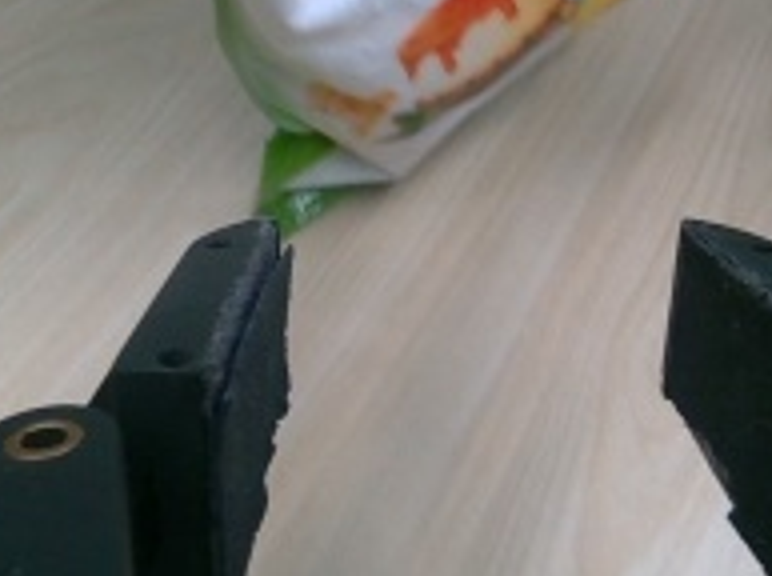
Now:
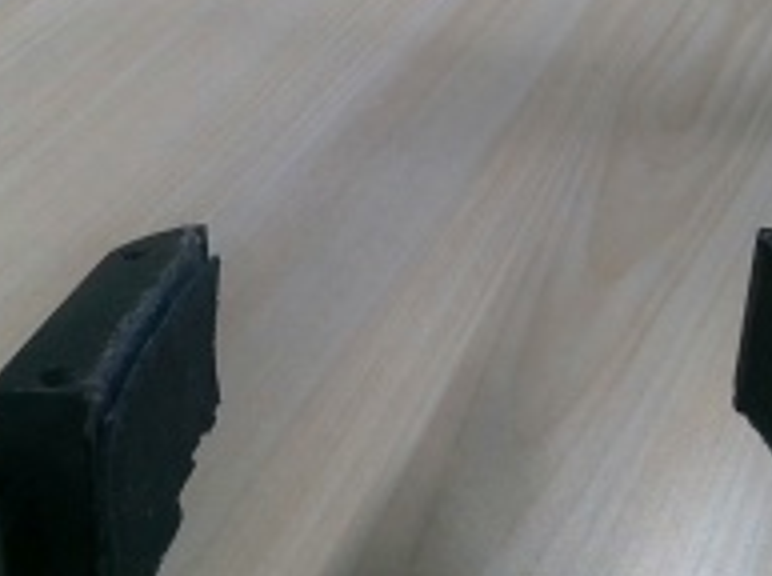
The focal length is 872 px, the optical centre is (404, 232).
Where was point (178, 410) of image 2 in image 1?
on the gripper
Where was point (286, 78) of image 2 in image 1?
hidden
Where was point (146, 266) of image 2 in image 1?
on the gripper
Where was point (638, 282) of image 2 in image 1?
out of view
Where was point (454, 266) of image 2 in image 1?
out of view
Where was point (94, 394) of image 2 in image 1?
on the gripper
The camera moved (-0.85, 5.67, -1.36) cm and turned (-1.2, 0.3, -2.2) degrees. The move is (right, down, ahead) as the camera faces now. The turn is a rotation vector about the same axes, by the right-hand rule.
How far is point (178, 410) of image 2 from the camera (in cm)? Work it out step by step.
Match in image 1: it moves with the camera, so can't triangulate
Estimated depth ≈ 8.7 cm
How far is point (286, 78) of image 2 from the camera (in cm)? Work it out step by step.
Match in image 1: hidden, so can't triangulate
Estimated depth ≈ 20.8 cm
